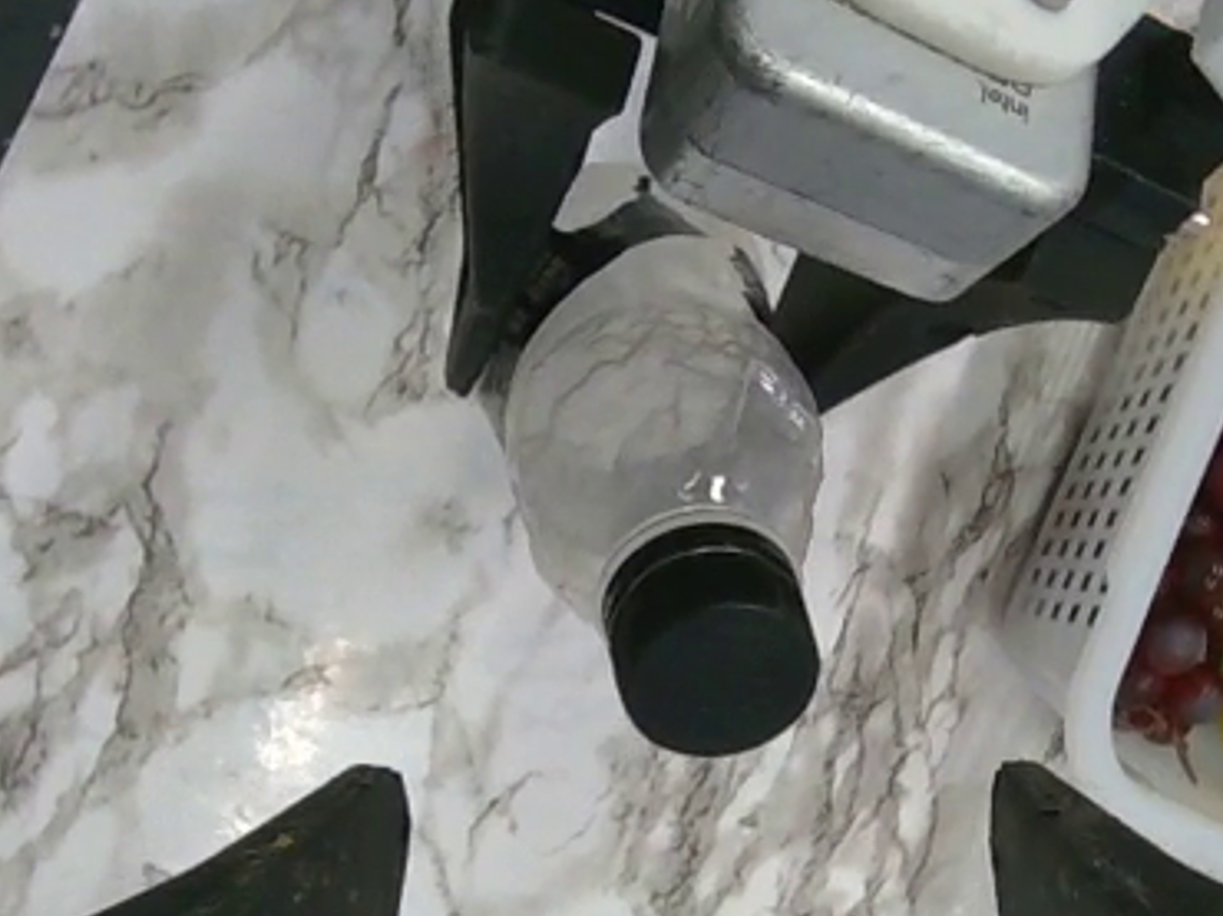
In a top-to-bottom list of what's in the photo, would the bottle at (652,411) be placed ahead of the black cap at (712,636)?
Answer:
yes
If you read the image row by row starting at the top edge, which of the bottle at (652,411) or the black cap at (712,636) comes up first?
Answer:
the bottle
